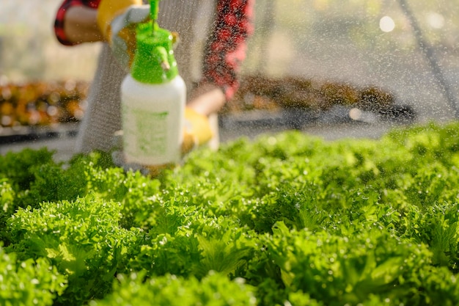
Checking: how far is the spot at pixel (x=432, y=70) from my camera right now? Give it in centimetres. About 227.9 centimetres
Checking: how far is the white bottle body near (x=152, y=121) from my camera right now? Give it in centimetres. About 182.8 centimetres
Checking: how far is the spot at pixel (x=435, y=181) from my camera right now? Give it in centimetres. About 206.9 centimetres
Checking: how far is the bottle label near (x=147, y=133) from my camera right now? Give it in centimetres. About 183.7 centimetres
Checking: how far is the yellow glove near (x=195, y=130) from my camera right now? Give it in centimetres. About 217.8 centimetres
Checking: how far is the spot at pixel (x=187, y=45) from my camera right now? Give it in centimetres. About 188.8 centimetres
